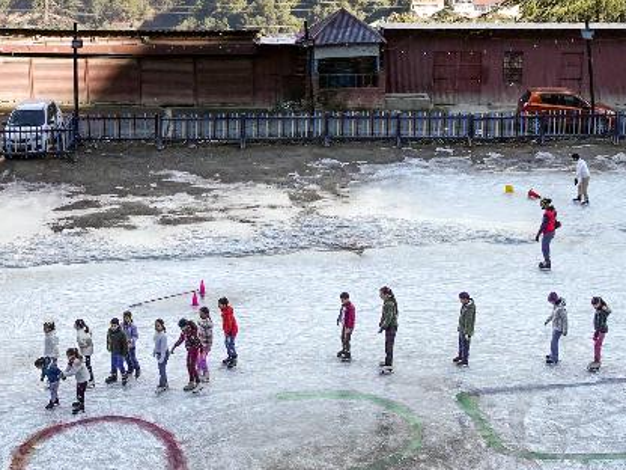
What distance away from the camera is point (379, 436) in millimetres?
19428

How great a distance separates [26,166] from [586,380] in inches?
774

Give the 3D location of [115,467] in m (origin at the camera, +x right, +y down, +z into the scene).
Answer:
(-2.92, 3.43, 18.53)

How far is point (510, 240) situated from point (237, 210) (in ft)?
22.8

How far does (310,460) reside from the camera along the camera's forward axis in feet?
61.1

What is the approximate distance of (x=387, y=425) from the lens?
19.8 m

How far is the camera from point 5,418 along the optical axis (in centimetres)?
2008

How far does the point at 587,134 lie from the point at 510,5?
25.9m

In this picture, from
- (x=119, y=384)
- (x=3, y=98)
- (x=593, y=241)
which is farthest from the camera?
(x=3, y=98)

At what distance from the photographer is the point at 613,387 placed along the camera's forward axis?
836 inches

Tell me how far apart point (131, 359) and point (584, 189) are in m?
14.6

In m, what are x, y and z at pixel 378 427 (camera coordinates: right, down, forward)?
(1.02, 3.00, 19.72)

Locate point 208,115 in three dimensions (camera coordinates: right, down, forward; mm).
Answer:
(-3230, -3653, 39358)

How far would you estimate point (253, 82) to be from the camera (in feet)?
149

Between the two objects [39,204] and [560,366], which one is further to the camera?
[39,204]

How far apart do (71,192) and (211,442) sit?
1559cm

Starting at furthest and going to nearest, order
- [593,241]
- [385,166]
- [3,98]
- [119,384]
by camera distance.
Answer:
[3,98], [385,166], [593,241], [119,384]

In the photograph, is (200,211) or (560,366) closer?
(560,366)

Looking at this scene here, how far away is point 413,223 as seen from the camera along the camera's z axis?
30736mm

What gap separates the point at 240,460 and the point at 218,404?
211 centimetres

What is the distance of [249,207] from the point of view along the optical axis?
105 ft

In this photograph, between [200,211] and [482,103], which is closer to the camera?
[200,211]

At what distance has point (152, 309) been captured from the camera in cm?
2475
